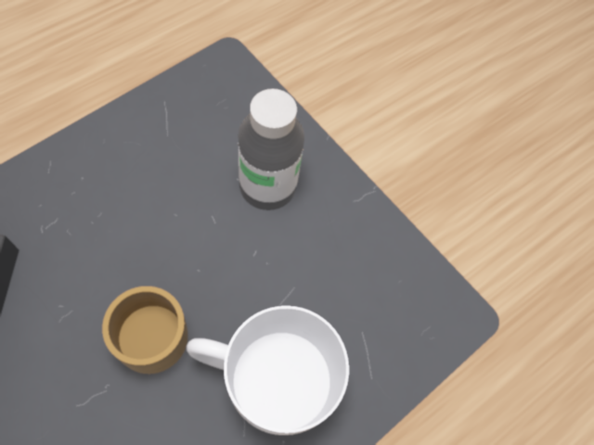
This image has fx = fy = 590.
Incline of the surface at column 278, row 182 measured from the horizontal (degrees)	90 deg
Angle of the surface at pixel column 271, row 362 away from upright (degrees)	90 deg
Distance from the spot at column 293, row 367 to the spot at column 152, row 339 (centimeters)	10.2 cm
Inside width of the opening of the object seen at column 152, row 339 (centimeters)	4.5 cm
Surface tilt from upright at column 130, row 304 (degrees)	1 deg
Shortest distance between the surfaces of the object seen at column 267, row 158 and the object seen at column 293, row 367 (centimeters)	9.7 cm
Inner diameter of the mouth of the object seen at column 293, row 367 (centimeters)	7.4 cm
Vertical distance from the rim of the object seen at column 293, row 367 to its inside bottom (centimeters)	5.4 cm
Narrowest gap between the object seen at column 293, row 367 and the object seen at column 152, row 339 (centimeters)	0.6 cm
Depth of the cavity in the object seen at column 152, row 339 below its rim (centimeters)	3.4 cm
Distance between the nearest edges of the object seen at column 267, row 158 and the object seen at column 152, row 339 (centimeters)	10.1 cm
